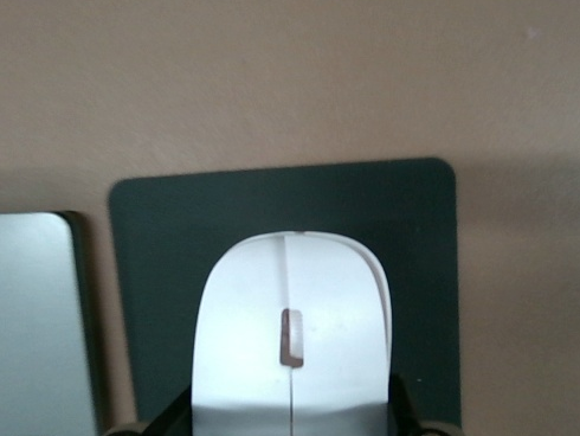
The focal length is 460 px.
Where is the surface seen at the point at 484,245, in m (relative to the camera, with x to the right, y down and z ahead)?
(0.091, 0.013, 0.209)

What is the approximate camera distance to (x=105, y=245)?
227 mm

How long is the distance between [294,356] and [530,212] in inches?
5.33

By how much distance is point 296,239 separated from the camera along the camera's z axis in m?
0.151

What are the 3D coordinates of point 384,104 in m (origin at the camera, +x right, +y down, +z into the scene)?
(0.043, -0.051, 0.208)

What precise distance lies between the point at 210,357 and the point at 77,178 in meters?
0.127

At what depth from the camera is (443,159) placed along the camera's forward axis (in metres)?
0.207

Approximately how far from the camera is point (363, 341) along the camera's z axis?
0.142m

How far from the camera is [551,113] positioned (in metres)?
0.200

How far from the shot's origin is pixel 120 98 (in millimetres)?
220

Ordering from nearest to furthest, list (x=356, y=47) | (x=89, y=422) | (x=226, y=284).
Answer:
(x=226, y=284) < (x=356, y=47) < (x=89, y=422)

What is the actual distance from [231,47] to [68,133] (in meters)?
0.087

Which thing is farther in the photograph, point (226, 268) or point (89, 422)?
point (89, 422)

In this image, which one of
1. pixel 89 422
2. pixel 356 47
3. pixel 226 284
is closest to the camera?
pixel 226 284

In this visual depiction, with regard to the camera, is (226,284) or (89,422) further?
(89,422)

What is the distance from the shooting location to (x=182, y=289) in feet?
0.739

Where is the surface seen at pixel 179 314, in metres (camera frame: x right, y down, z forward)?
(-0.054, 0.047, 0.227)

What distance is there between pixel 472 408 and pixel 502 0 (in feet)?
0.626

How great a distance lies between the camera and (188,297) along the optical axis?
8.88 inches

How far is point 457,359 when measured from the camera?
214 millimetres

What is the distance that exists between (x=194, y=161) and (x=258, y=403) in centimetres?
12.0

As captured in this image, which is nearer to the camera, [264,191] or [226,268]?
[226,268]
